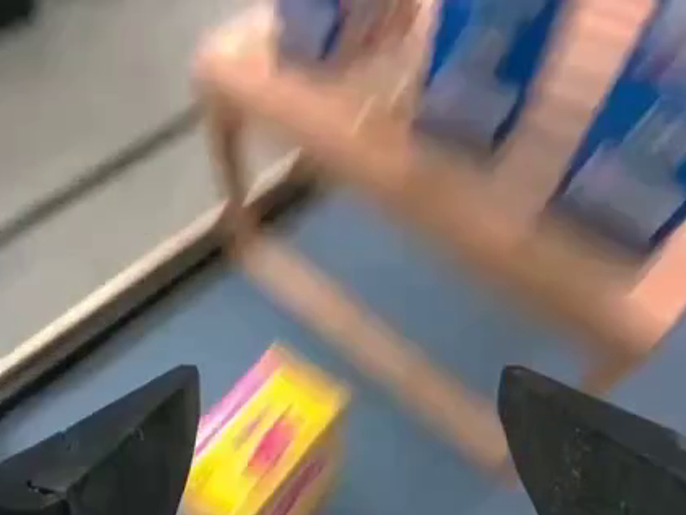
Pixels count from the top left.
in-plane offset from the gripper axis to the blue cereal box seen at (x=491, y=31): 2.1 inches to the right and 3.2 inches up
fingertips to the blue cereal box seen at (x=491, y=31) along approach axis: 4.1 inches
